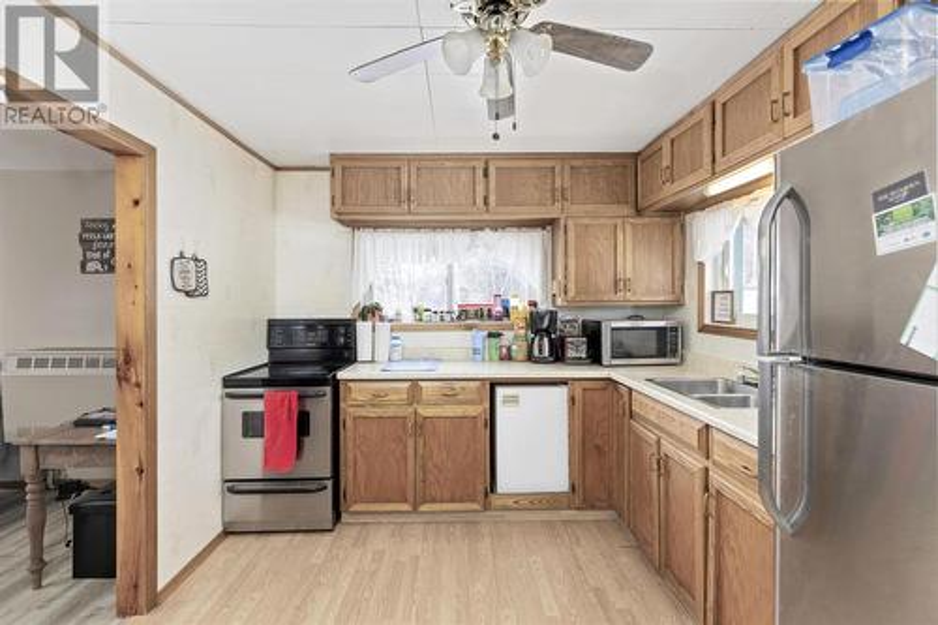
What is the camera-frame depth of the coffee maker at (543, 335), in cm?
358.6
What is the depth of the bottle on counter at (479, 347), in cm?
374.7
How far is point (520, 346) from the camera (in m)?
3.75
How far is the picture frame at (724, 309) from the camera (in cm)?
308.6
